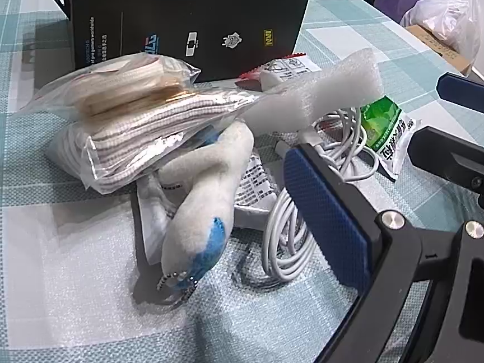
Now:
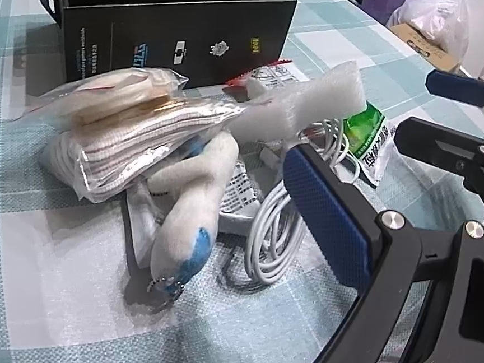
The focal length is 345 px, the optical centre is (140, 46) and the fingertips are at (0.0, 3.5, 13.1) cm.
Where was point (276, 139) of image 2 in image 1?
[291, 130]
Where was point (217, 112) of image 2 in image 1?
[231, 100]
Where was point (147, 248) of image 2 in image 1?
[157, 243]
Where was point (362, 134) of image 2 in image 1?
[379, 126]
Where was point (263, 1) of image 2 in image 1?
out of view
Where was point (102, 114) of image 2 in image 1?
[111, 103]
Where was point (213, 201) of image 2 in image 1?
[228, 192]
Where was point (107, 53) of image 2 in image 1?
[117, 43]
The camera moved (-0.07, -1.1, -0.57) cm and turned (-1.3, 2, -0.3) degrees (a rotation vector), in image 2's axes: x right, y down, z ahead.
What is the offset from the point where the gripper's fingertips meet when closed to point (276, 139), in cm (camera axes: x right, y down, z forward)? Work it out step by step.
In image 1: (291, 130)
Lens distortion: large, but it mostly cancels out here
Without the rotation = (291, 130) rotated by (1.3, -2, 0.3) degrees = (276, 121)
Disparity in y = 121 - 139 = -18 px
Pixels from centre = 121 - 46 = 75 px
Depth = (focal length · move down - pixels from centre · move ahead) / disparity = (345 · (-1.1) - 75 · (-0.57)) / (-18) = (-379.5 - (-42.75)) / (-18) = -336.75 / (-18) = 18.7 cm
Right of the camera ≈ 8.0 cm
Down from the camera ≈ 5.5 cm
Offset = (right, down, depth) - fingertips = (8.0, 5.5, 18.7) - (0.0, 3.5, 13.1) = (8.0, 2.0, 5.6) cm
Would the fingertips close on that exact spot? no
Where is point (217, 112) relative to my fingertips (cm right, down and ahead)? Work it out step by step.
In image 1: (231, 100)
Lens distortion: small
Without the rotation = (231, 100) rotated by (1.3, -2, 0.3) degrees = (218, 92)
Disparity in y = 92 - 112 = -20 px
Pixels from centre = 92 - 46 = 46 px
Depth = (focal length · move down - pixels from centre · move ahead) / disparity = (345 · (-1.1) - 46 · (-0.57)) / (-20) = (-379.5 - (-26.22)) / (-20) = -353.28 / (-20) = 17.7 cm
Right of the camera ≈ 4.1 cm
Down from the camera ≈ 3.5 cm
Offset = (right, down, depth) - fingertips = (4.1, 3.5, 17.7) - (0.0, 3.5, 13.1) = (4.1, 0.0, 4.6) cm
Would the fingertips close on that exact spot? no
